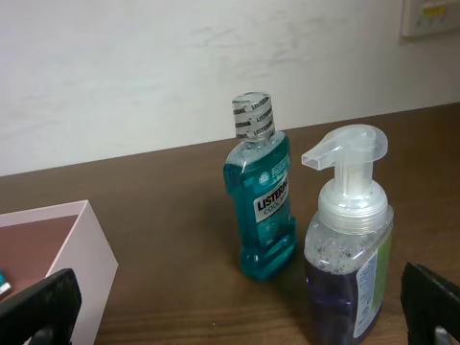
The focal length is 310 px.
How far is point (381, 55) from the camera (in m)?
0.57
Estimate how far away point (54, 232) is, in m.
0.32
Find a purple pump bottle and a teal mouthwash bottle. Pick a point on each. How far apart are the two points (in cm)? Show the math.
Purple pump bottle: pixel (349, 259), depth ≈ 18.8 cm
Teal mouthwash bottle: pixel (259, 192), depth ≈ 26.0 cm
Gap across the image ≈ 6.0 cm
Depth gap = 26.0 − 18.8 = 7.2 cm
Distance = √(gap across the image² + depth gap²) = √(6.0² + 7.2²) = 9.4 cm
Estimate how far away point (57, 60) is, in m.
0.55
